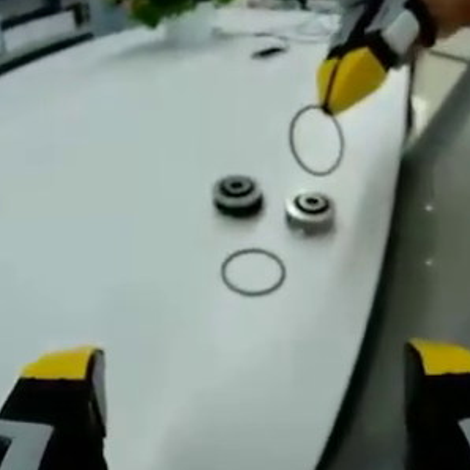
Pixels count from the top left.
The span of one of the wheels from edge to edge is 4 cm.
